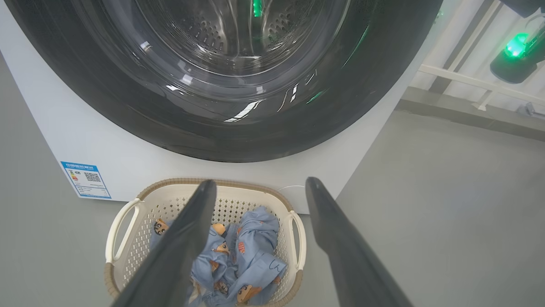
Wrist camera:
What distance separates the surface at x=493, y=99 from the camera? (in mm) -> 1372 mm.
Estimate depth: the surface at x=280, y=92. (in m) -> 0.339 m.
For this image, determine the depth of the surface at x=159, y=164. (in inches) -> 16.5 in.
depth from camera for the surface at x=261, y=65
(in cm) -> 35.2 cm.
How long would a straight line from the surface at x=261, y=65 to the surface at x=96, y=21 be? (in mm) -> 219 mm.
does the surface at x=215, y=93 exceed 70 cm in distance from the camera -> No.
